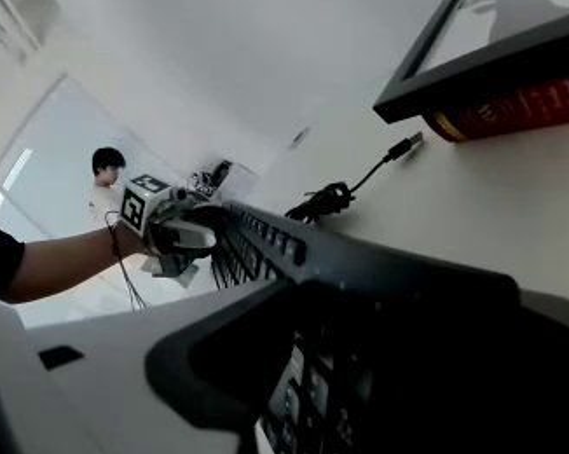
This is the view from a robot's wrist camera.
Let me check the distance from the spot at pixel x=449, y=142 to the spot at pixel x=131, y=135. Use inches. Straight-line distance, the spot at pixel x=449, y=142 to the spot at pixel x=131, y=135: 103.5 inches.
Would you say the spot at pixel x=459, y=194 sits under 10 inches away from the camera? Yes
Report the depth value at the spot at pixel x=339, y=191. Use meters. The camera is separated from the spot at pixel x=339, y=191 by 0.224 meters.
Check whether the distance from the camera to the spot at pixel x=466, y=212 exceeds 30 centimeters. No
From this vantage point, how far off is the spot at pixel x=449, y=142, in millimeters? From the lens, the spot at pixel x=449, y=142 is about 150 millimeters away.
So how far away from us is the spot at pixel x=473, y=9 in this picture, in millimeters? From where the picture was taken, the spot at pixel x=473, y=9 is about 94 millimeters away.
